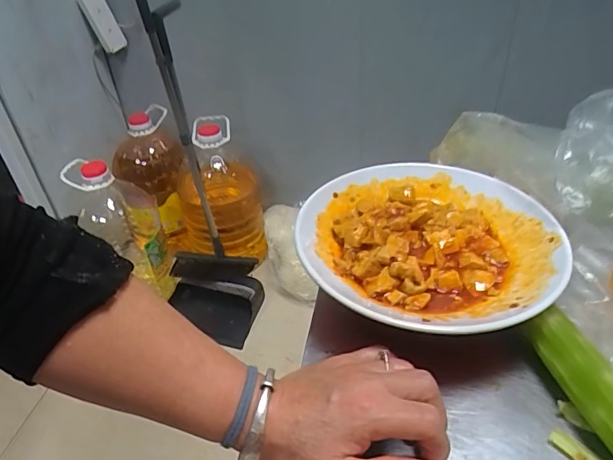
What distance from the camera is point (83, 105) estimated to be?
1.259 metres

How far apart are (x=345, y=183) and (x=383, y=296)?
0.140m

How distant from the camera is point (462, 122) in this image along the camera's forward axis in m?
0.544

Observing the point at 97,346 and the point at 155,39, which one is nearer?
the point at 97,346

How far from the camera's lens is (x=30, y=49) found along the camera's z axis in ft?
3.622

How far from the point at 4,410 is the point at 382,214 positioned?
1.173m

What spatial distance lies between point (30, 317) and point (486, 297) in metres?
0.308

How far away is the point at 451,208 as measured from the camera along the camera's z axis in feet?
1.420

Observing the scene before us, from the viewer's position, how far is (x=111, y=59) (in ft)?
4.452

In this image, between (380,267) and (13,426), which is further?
(13,426)

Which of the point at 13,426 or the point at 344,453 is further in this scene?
the point at 13,426

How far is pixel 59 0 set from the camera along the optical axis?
1.142 meters

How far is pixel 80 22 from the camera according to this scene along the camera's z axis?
48.94 inches

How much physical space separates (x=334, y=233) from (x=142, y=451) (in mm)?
961

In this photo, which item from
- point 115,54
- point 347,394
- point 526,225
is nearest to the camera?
point 347,394

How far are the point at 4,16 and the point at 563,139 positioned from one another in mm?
1186

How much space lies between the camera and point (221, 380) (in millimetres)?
273

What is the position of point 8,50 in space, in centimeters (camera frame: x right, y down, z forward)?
(-71.5, -43.2, 104.7)

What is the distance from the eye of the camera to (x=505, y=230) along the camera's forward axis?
411mm

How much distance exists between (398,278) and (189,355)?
0.174 metres

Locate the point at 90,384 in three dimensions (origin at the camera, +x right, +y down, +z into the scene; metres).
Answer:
(-0.123, 0.088, 0.252)

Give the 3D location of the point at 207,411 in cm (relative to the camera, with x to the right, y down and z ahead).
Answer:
(-5.8, 10.6, 26.3)

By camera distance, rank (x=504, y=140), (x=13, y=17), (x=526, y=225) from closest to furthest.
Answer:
(x=526, y=225) → (x=504, y=140) → (x=13, y=17)
